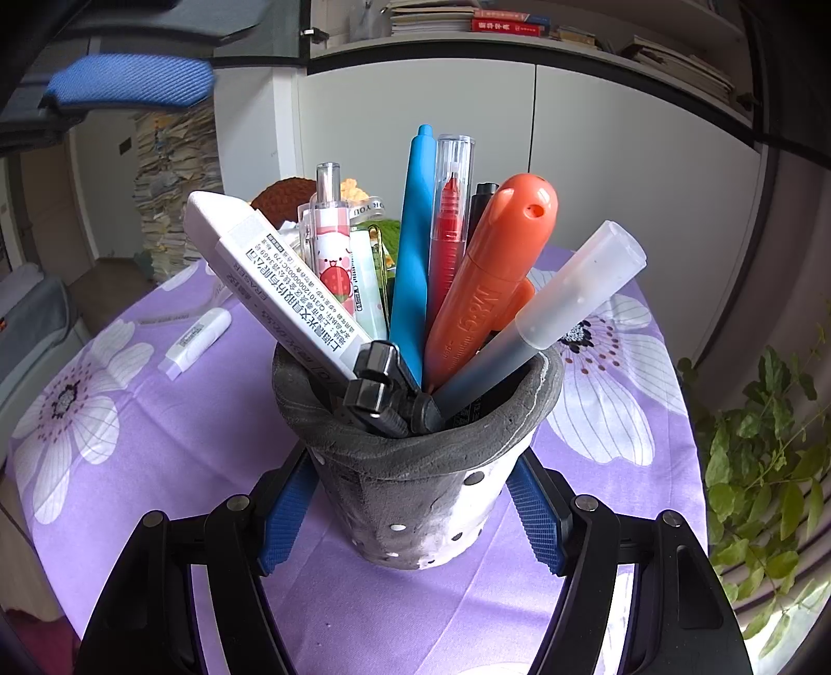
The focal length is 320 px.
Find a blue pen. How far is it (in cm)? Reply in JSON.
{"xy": [408, 317], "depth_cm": 9.0}
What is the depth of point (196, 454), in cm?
15.2
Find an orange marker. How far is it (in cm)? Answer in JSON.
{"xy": [514, 228], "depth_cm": 5.1}
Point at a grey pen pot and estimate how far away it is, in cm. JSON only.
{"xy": [411, 502], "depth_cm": 6.7}
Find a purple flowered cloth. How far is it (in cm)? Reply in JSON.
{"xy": [212, 434], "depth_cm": 16.4}
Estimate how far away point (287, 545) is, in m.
0.075
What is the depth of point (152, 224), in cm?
102.5
